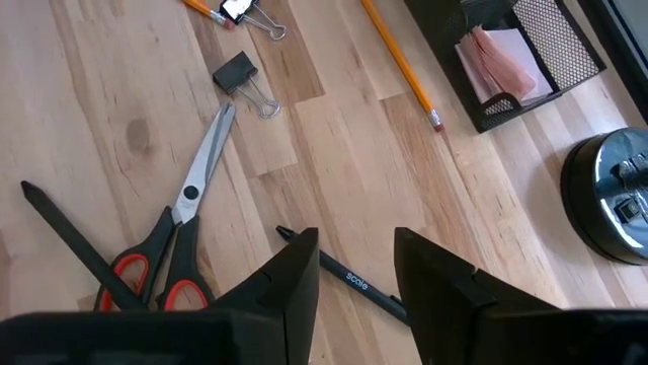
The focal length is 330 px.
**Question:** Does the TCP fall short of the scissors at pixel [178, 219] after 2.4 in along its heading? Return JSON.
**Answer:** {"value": true}

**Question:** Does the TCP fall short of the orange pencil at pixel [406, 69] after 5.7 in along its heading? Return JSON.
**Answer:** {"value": true}

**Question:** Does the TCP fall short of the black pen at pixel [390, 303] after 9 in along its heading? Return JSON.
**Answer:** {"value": false}

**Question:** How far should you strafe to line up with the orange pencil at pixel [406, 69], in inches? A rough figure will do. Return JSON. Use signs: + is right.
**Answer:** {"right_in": 2}

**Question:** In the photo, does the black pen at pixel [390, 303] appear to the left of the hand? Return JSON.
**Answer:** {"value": false}

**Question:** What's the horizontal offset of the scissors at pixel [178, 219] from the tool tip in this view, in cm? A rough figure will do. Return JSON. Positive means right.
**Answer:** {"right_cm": -12}

